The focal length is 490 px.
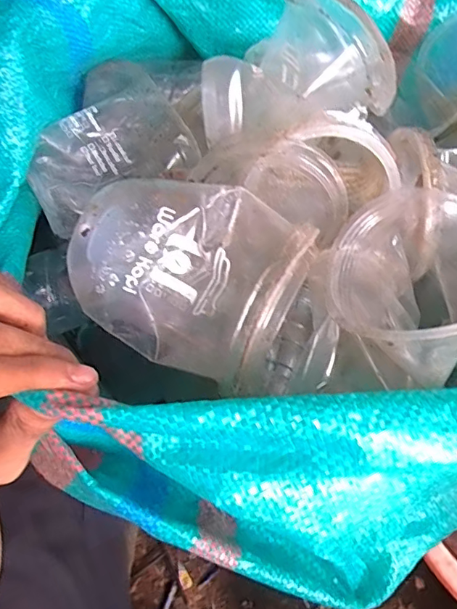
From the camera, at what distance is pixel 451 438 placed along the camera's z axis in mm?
182

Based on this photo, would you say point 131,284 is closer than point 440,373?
No

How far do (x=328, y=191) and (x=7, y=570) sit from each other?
0.439 metres

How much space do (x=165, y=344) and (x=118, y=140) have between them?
0.152 meters

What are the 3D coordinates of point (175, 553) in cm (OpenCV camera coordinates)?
(-9.2, 42.8, 83.6)

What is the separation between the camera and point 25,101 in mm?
276

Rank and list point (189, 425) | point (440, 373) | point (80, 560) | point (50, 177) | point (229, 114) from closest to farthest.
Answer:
1. point (189, 425)
2. point (440, 373)
3. point (229, 114)
4. point (50, 177)
5. point (80, 560)

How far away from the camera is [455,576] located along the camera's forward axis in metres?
0.587

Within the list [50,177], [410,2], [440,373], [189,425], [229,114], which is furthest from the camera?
[410,2]

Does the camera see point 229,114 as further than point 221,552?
Yes

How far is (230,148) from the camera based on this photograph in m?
0.243

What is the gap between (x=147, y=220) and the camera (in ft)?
0.725

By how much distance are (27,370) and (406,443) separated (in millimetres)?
145

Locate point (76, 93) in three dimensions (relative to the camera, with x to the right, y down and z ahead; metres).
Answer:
(-0.122, -0.170, 0.390)

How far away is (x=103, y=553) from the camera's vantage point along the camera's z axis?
507 mm

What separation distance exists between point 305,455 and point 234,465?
0.028 m

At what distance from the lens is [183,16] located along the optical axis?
36.2 cm

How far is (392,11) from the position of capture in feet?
1.200

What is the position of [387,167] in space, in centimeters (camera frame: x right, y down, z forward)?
(8.5, -7.3, 25.9)

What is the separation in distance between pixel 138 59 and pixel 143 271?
0.245 m

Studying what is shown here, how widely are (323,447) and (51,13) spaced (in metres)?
0.287

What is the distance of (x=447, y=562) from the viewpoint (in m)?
0.595

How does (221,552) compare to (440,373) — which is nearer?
(440,373)
